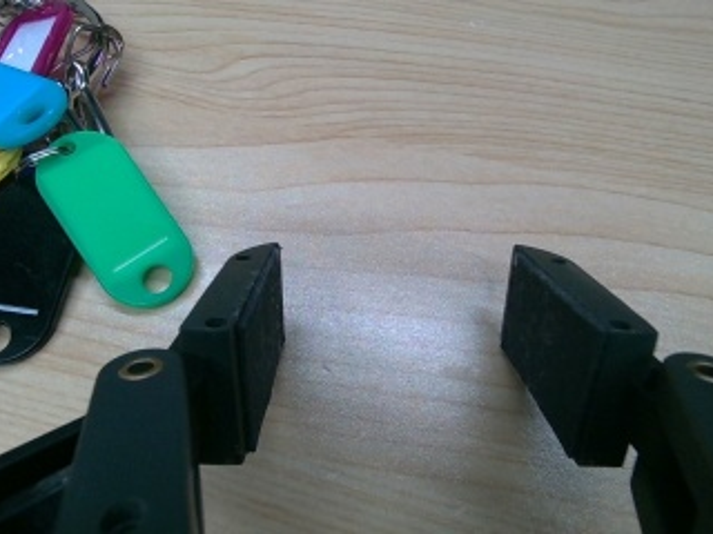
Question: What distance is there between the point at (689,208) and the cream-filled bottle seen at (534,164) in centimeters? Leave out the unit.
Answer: No cream-filled bottle visible

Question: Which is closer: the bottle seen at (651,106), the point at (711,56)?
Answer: No bottle in this image

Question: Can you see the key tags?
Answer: Yes

